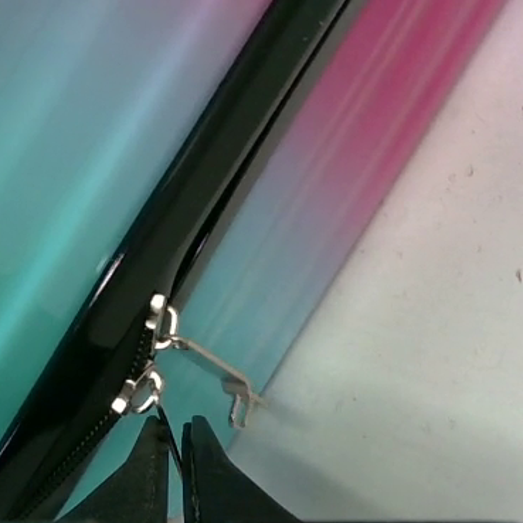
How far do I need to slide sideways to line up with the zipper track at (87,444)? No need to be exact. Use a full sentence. The arm's lateral step to align the jaws with the zipper track at (87,444) is 0.02 m left.
